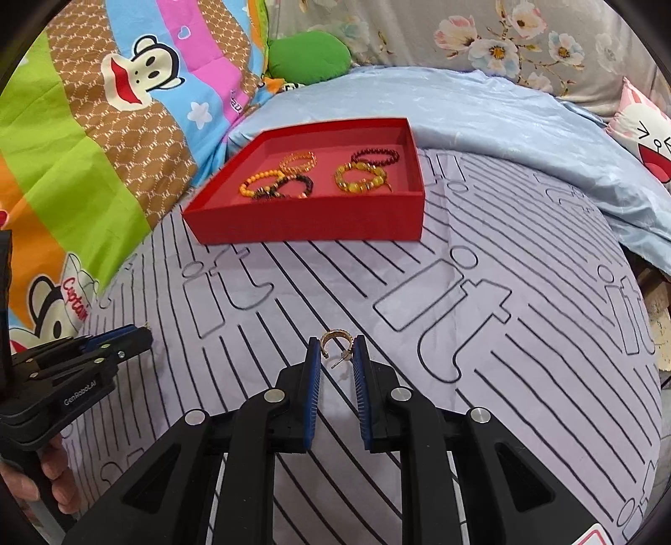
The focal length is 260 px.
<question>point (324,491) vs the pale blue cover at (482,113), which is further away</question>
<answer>pale blue cover at (482,113)</answer>
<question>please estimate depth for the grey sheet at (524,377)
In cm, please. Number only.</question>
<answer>13.0</answer>
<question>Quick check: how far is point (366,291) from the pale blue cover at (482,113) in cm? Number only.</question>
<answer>47.0</answer>
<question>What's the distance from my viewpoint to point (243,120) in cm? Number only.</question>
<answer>49.3</answer>
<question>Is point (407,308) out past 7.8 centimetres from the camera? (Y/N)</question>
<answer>Y</answer>
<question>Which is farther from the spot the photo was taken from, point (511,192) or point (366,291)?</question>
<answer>point (511,192)</answer>
